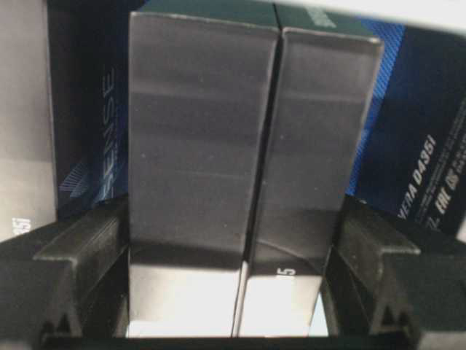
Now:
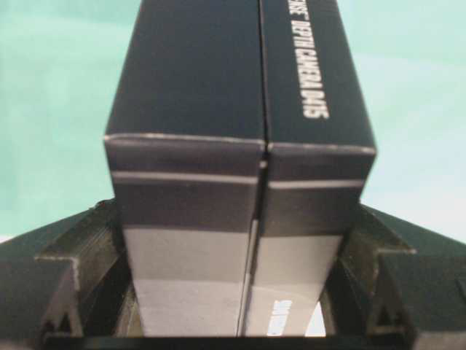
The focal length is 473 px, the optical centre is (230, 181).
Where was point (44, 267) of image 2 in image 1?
on the gripper
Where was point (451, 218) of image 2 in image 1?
out of view
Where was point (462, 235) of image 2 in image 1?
out of view
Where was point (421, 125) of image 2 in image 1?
out of view
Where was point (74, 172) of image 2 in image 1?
out of view
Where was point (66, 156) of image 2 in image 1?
out of view
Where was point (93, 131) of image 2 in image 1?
out of view
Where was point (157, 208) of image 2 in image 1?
moved
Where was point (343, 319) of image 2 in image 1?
on the gripper
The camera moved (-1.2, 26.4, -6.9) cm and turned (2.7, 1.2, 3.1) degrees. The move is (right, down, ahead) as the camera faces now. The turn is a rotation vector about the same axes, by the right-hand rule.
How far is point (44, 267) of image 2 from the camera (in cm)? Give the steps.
Same point in image 1: it moves with the camera, so can't triangulate
Depth ≈ 8.8 cm
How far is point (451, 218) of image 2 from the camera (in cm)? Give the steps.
Same point in image 1: out of view, so can't triangulate
Depth ≈ 44.9 cm
